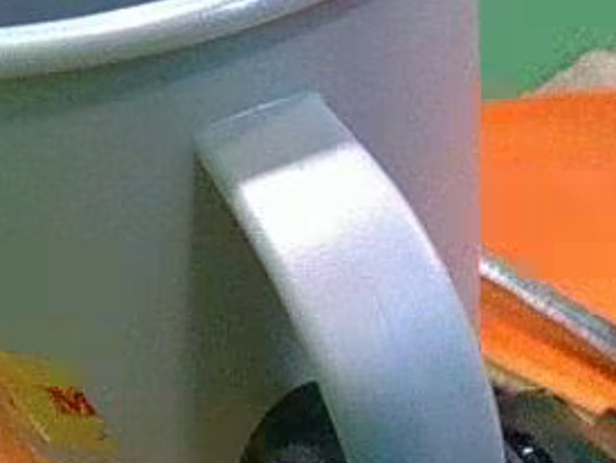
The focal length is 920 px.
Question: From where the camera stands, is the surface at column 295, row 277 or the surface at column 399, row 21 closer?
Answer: surface at column 295, row 277

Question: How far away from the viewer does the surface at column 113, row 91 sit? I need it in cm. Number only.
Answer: 8.3

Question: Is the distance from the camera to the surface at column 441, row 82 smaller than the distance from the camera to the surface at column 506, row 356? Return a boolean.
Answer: true

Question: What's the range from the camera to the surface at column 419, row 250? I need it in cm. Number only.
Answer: 7.2

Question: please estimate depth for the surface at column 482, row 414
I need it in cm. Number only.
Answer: 7.1

